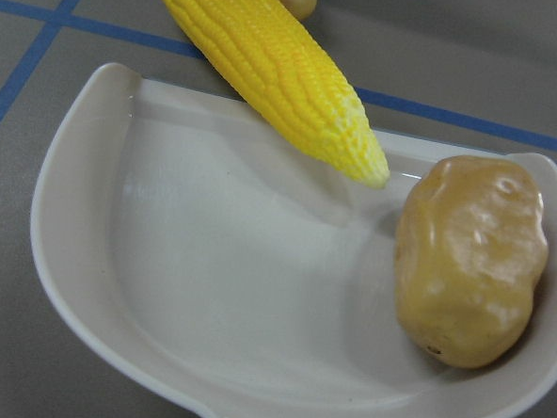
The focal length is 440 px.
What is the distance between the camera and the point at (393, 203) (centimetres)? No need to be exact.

Roughly 23 cm from the viewpoint.

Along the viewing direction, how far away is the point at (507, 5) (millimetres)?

It's about 315 mm away.

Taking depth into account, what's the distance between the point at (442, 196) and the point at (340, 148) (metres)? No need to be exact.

Just about 0.05 m.

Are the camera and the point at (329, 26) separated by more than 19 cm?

Yes

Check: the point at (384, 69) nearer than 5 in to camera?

No

